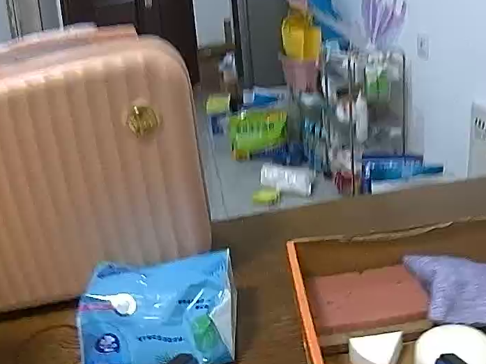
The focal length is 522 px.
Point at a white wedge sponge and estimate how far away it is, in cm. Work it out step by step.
Location: (376, 356)
Edges: (349, 357), (399, 357)
Apparent size = 399 - 349 = 50 px
Real size ~ 3.9 cm
Depth = focal length * real size / apparent size = 522 * 3.9 / 50 = 40.7 cm
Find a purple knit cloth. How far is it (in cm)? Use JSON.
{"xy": [485, 294], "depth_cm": 42.4}
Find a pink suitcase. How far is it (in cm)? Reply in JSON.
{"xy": [49, 182], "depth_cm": 42.3}
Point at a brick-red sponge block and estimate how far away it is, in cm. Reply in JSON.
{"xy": [366, 304], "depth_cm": 42.6}
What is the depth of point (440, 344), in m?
0.375
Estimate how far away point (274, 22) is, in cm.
290.1
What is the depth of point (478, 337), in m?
0.380
